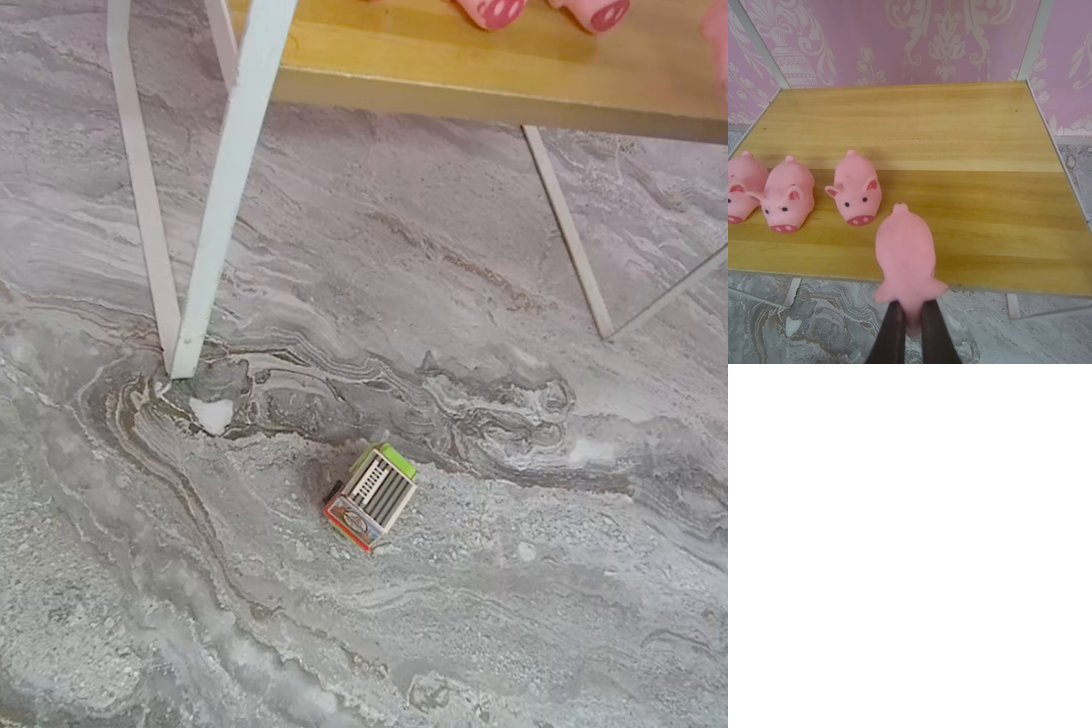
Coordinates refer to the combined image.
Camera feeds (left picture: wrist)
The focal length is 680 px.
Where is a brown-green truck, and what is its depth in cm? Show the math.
Position in the image: (368, 498)
Edges: (344, 534), (403, 456)
Size in pixels = sqrt((403 - 344)^2 + (534 - 456)^2) = 98 px
Physical size: about 4.4 cm
Depth = focal length * physical size / size in pixels = 680 * 4.4 / 98 = 30.5 cm
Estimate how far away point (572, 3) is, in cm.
24.4
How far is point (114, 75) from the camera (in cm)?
38.0
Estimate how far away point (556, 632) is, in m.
0.35
